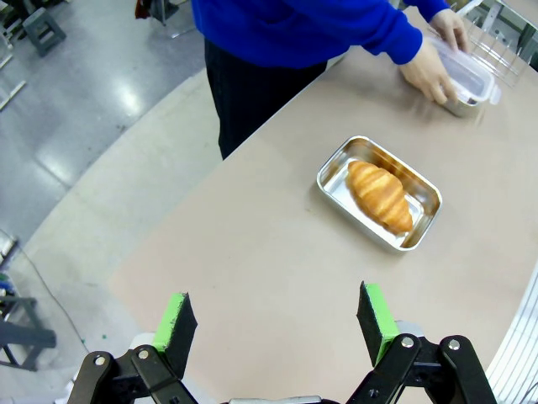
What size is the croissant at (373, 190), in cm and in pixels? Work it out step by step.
True size ≈ 12.5 cm
Edge pixels: (348, 172), (410, 216)
Apparent size = √((410 - 348)² + (216 - 172)²) = 76 px
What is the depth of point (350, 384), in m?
0.387
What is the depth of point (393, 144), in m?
0.534
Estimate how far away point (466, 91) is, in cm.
55.0
